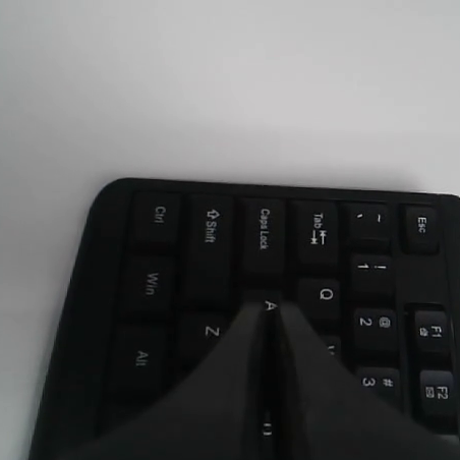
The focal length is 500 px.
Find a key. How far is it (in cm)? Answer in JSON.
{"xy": [213, 213], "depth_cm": 17.7}
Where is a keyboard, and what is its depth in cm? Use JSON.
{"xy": [376, 265], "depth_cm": 17.4}
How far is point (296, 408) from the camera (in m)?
0.071
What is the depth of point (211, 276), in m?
0.168
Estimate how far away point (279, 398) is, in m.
0.093
